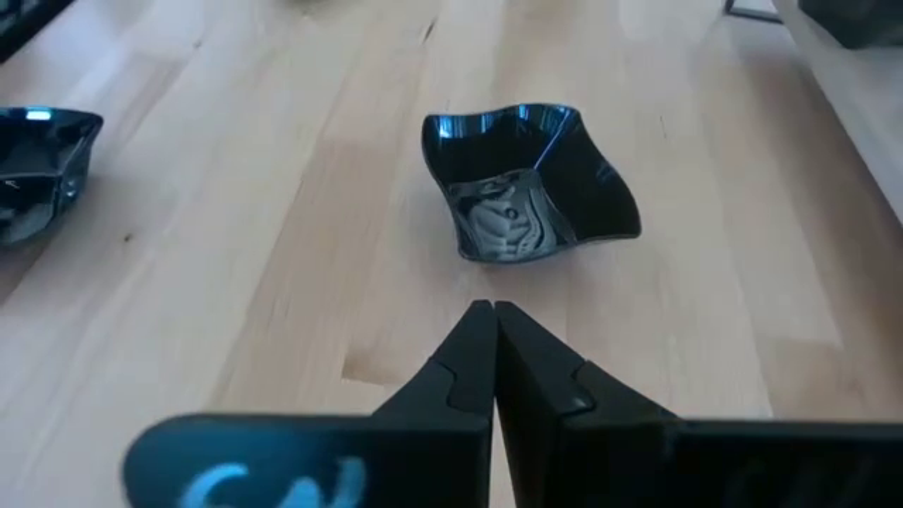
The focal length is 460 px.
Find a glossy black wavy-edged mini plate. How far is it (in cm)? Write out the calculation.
Location: (531, 171)
Opposite edges: (446, 196), (605, 160)
Span in the image = √((605 - 446)² + (196 - 160)²) = 163 px
Real span ≈ 8.2 cm
Distance = focal length · real span / span in the image = 460 · 8.2 / 163 = 23.1 cm
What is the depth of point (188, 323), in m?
0.20
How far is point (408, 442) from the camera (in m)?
0.03
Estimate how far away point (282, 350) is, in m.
0.20
